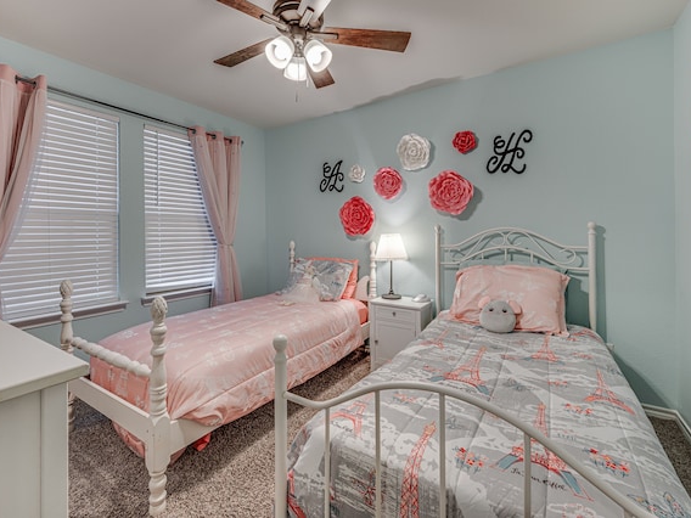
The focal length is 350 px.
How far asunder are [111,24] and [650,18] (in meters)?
3.35

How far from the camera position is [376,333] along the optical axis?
307cm

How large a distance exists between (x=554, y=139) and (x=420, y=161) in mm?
1034

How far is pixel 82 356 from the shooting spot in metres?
2.70

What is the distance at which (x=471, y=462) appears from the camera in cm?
104

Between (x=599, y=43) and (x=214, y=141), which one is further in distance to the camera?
(x=214, y=141)

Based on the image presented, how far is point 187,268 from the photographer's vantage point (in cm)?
348

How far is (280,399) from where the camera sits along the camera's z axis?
47.2 inches

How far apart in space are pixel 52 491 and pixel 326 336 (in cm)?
211

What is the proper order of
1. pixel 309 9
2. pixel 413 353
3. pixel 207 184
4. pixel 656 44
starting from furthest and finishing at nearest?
pixel 207 184 > pixel 656 44 > pixel 413 353 > pixel 309 9

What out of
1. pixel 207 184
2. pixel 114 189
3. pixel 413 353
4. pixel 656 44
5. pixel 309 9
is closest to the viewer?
pixel 309 9

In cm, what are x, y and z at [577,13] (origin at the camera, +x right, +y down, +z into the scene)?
(138, -147, 213)

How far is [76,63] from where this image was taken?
2.58 m

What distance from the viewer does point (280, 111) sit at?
3638 mm

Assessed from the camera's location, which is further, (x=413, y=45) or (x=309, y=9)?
(x=413, y=45)

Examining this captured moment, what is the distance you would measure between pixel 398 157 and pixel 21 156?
2907 mm

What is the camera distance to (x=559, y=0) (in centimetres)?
199

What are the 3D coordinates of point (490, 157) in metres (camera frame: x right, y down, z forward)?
(1.19, -0.84, 2.90)

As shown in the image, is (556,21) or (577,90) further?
(577,90)

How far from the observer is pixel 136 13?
2.02m

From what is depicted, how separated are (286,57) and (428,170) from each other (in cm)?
174

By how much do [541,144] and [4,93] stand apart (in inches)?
147

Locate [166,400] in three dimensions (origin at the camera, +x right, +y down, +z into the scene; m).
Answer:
(-0.86, 0.68, 1.64)
